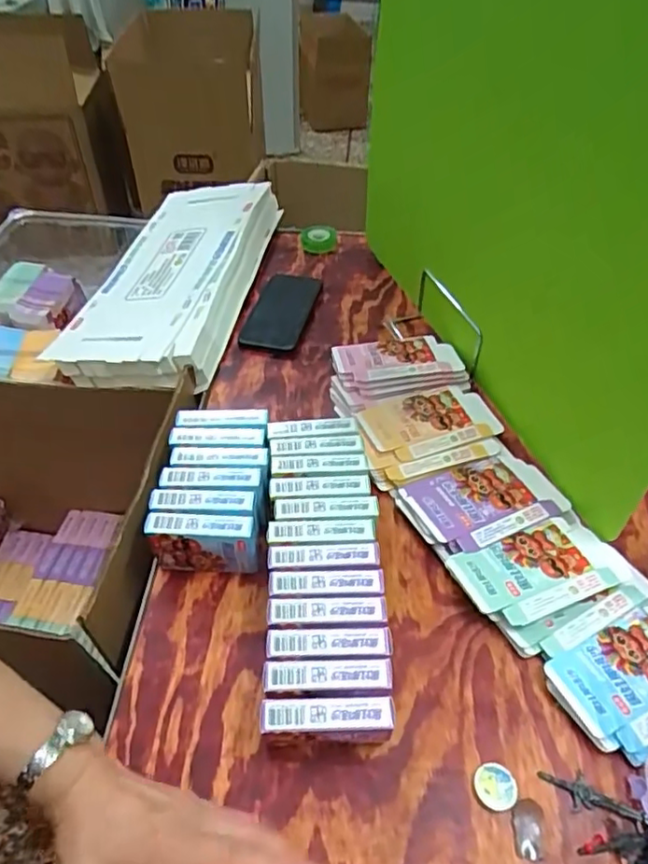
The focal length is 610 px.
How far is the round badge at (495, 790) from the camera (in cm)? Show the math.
Edges: (495, 762), (495, 812)
True span ≈ 3.7 cm
Span in the image = 812 − 762 = 50 px
Depth = focal length × true span / span in the image = 610 × 3.7 / 50 = 45.1 cm
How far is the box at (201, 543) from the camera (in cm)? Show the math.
Edges: (145, 535), (259, 541)
True span ≈ 10.4 cm
Span in the image = √((259 − 145)² + (541 − 535)²) = 114 px
Depth = focal length × true span / span in the image = 610 × 10.4 / 114 = 55.6 cm
